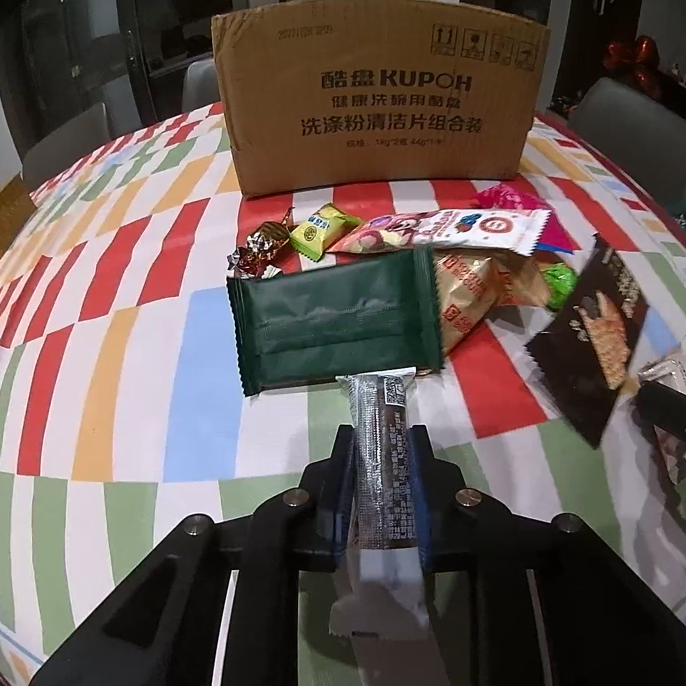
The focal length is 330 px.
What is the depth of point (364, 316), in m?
0.14
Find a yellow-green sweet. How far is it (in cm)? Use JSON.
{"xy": [323, 232], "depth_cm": 18.7}
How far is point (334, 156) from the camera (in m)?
0.21
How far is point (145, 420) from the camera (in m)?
0.13
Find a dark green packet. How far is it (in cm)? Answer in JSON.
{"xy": [334, 321], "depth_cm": 13.8}
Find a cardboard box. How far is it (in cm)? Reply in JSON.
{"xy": [380, 99], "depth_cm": 17.8}
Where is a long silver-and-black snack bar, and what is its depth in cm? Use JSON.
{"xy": [384, 459], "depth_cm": 11.0}
